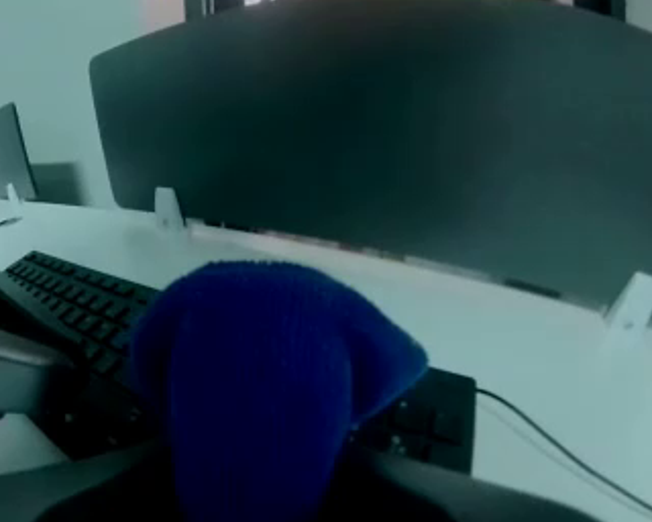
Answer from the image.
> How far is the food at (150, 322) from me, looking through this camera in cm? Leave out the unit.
Food not found
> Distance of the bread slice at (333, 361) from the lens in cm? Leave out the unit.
Not in the image
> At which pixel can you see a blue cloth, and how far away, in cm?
(263, 374), 5.9 cm
